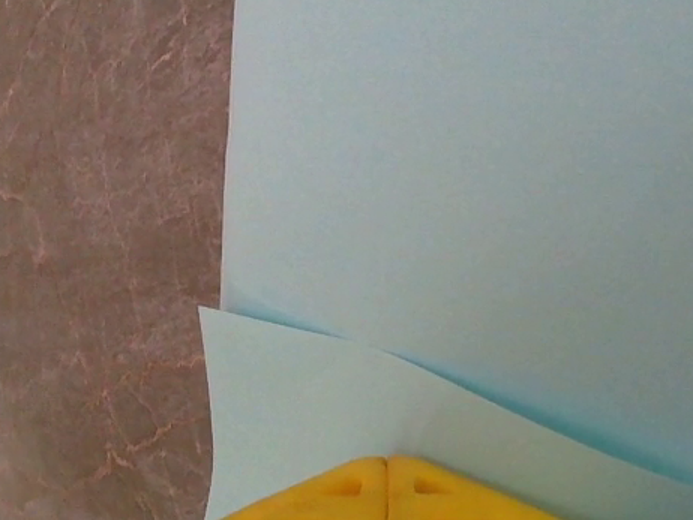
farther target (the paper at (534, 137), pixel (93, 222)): pixel (93, 222)
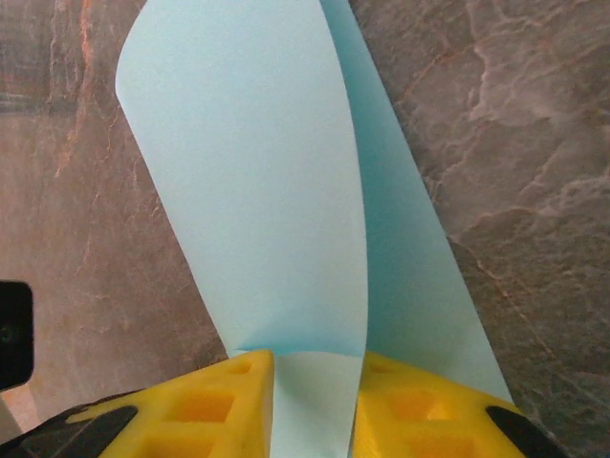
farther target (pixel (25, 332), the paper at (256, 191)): pixel (25, 332)
